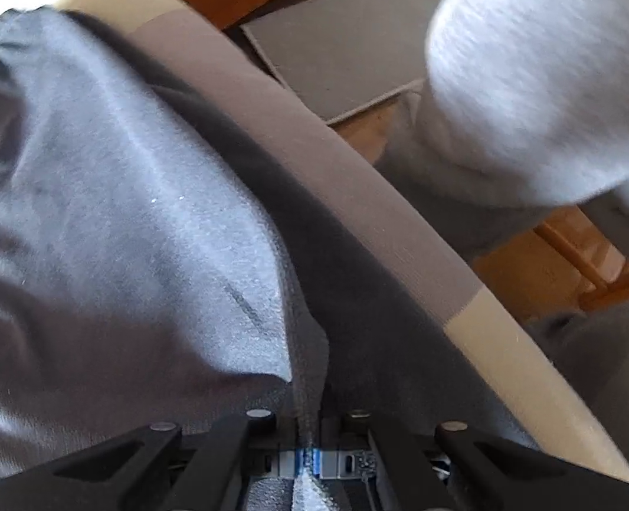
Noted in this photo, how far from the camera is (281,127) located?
186 mm

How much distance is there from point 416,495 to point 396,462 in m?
0.01

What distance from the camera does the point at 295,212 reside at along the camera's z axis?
0.566ft

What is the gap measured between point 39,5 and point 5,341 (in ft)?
0.81

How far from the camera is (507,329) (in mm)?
152

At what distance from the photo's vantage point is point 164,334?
6.31 inches

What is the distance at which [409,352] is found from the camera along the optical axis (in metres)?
0.15

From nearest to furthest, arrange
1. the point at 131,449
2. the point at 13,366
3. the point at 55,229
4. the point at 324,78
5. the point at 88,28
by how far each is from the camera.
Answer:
the point at 131,449 → the point at 13,366 → the point at 55,229 → the point at 88,28 → the point at 324,78

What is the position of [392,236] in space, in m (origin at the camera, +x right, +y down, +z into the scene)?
(0.030, -0.007, 0.167)

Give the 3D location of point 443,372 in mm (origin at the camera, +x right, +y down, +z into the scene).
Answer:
(46, 41, 149)

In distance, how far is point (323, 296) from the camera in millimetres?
164

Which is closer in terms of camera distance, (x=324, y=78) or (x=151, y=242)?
(x=151, y=242)

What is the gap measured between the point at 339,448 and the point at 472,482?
0.04 metres

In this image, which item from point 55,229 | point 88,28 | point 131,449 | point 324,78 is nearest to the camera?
point 131,449

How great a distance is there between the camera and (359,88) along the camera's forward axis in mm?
761

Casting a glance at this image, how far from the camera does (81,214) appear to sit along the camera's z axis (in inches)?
6.96

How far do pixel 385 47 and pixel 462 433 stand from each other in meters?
0.83

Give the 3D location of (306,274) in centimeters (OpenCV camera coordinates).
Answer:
(-0.3, 0.7, 16.7)

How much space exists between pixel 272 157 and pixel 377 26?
756 mm

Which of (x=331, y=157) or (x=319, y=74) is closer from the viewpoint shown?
(x=331, y=157)

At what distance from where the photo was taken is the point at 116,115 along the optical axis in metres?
0.18

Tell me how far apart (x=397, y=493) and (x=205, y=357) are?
0.351 ft

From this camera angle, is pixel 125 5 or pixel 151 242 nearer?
pixel 151 242
